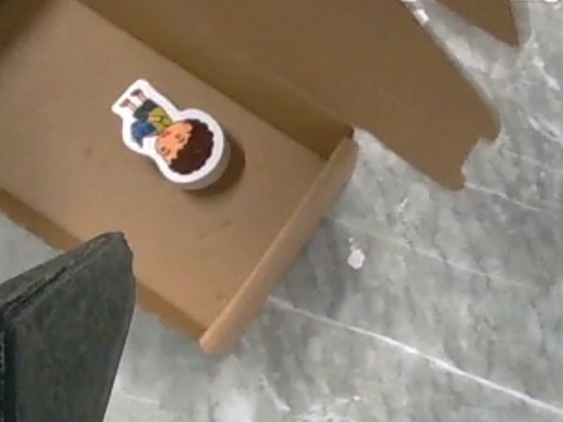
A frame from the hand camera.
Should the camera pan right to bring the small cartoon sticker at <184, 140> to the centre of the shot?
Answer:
No.
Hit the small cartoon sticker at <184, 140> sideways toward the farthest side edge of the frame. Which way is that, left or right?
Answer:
Right.
